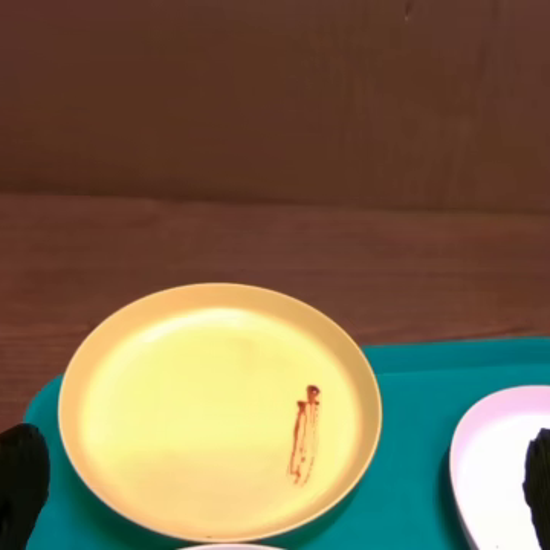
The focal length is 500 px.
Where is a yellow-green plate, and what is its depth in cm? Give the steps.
Position in the image: (220, 405)
Edge pixels: (58, 412), (381, 412)
Size in the image = 381 - 58 = 323 px
Actual size ~ 18.0 cm
Depth = focal length * actual size / size in the image = 500 * 18.0 / 323 = 27.9 cm
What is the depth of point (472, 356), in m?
0.374
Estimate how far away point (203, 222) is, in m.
0.544
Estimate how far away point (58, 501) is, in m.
0.250
